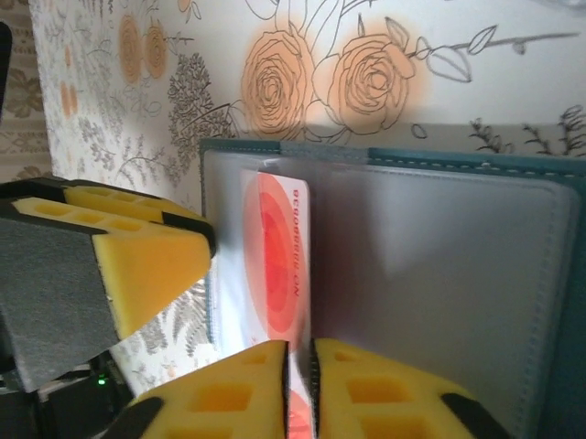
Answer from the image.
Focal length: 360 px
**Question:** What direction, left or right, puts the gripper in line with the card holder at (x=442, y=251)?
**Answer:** right

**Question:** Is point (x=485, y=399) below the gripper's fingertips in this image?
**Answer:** yes

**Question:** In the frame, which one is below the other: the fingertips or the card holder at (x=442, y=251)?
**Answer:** the fingertips

